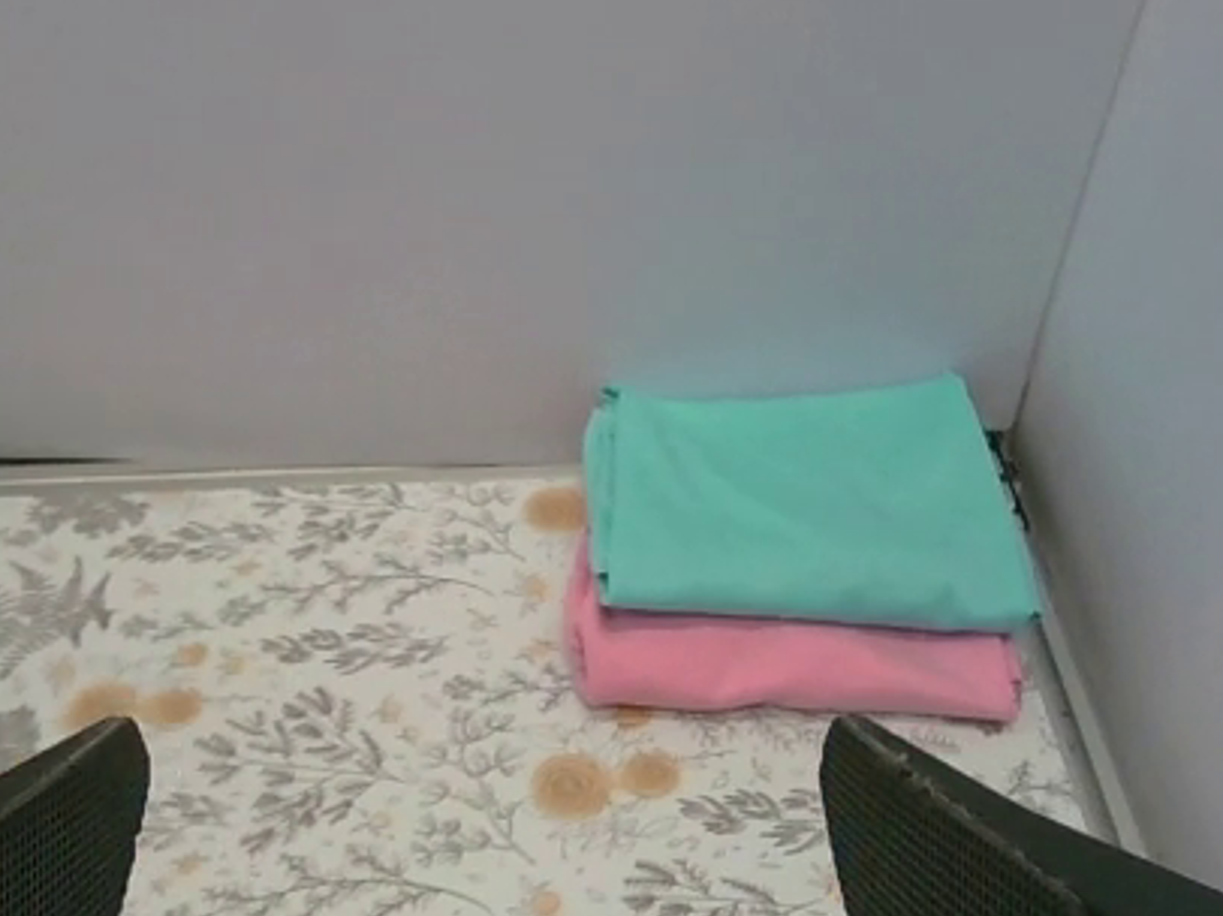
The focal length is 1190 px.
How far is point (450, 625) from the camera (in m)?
0.67
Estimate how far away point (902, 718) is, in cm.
60.6
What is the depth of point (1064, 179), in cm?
63.0
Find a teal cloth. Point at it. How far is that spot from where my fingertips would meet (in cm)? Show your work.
Where the fingertips would meet: at (481, 744), depth ≈ 14.9 cm
Teal cloth: at (841, 504), depth ≈ 65.0 cm
Ahead = object depth − fingertip depth = 65.0 − 14.9 = 50.1 cm
Right of the fingertips ≈ 19.4 cm
Down from the fingertips ≈ -6.7 cm
Distance = √(ahead² + right² + down²) = √(50.1² + 19.4² + (-6.7)²) = 54.1 cm
